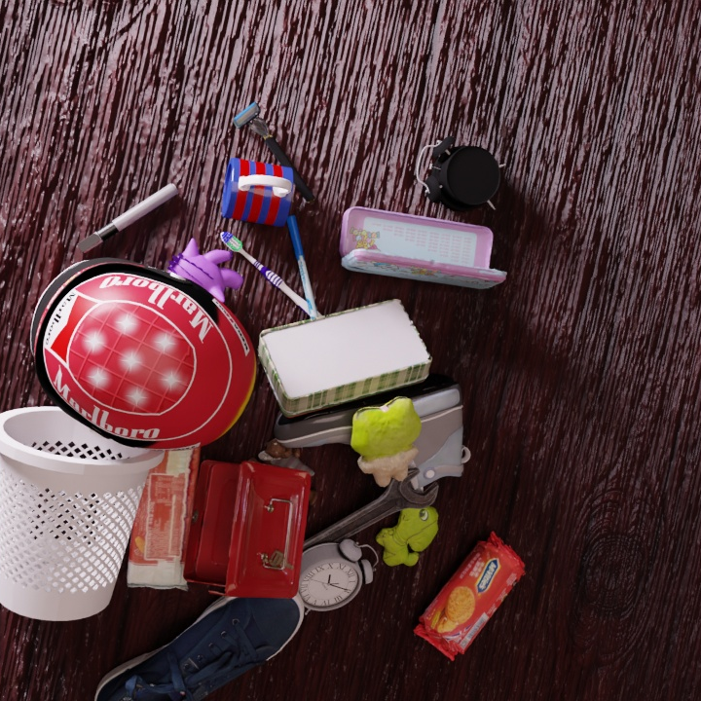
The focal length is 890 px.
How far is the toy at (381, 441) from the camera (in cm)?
111.7
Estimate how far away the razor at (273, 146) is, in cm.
115.2
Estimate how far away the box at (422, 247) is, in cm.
117.2
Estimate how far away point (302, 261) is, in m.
1.157
